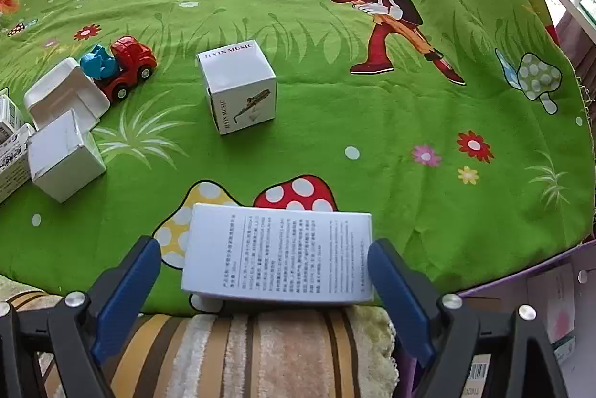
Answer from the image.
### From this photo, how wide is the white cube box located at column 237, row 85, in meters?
about 0.041 m

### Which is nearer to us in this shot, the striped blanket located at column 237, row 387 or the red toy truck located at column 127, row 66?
the striped blanket

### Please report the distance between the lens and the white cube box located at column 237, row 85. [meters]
about 0.164 m

